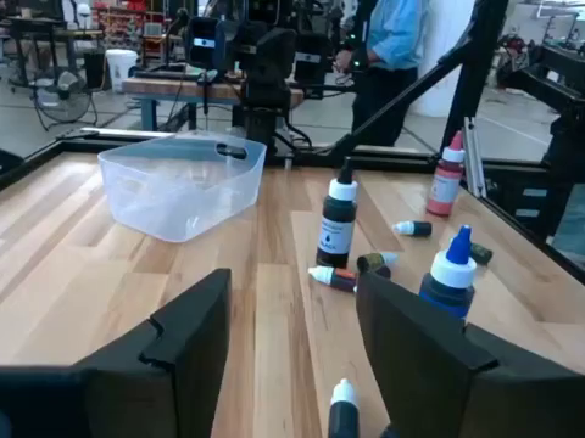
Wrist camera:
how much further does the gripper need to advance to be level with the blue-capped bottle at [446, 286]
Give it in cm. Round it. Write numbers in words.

Thirteen centimetres.

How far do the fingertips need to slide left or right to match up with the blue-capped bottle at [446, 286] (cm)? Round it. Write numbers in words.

Right by eleven centimetres.

